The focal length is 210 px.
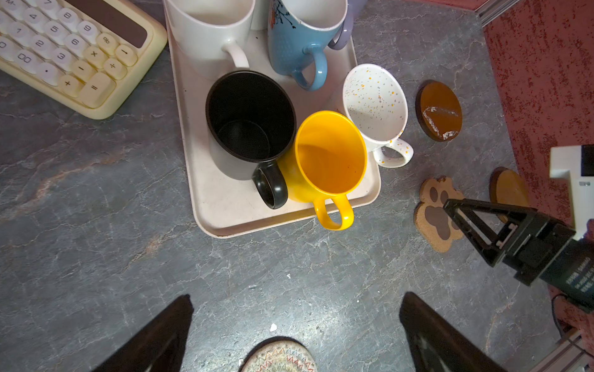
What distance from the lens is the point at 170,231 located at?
0.245 m

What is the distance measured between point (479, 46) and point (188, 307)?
0.711 meters

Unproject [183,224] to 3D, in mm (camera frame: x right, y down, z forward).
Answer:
(-133, 43, 250)

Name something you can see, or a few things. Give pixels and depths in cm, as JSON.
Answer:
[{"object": "black mug", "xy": [250, 117], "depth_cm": 27.3}, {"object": "tray", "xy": [225, 212], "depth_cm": 26.4}]

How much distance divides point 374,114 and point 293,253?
0.696 feet

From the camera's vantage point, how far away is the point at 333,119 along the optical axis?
0.724 ft

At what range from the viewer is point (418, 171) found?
1.259 feet

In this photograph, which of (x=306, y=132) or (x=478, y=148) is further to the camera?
(x=478, y=148)

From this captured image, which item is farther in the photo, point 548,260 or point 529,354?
point 529,354

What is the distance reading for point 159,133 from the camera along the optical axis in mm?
253

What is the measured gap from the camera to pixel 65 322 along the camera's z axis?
207 mm

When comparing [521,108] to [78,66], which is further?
[521,108]

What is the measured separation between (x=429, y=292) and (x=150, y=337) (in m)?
0.410

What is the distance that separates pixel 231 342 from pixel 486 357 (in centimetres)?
26.3

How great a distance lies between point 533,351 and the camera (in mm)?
424

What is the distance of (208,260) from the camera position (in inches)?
10.00

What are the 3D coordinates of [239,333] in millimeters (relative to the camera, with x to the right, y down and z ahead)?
(-68, 164, 255)

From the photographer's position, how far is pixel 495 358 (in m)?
0.387
